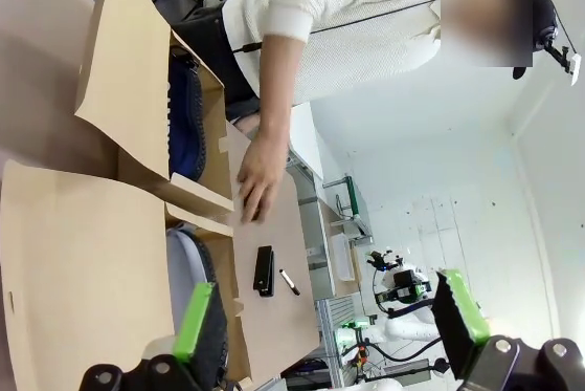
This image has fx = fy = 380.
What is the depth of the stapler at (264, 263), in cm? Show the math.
Real size ≈ 12.4 cm
Endpoints: (263, 297), (265, 245)
Size in pixels = √((265 − 263)² + (297 − 245)²) = 52 px
Depth = focal length × real size / size in pixels = 380 × 12.4 / 52 = 90.6 cm
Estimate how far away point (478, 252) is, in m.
3.421
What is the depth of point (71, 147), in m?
0.380
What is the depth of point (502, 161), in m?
3.683
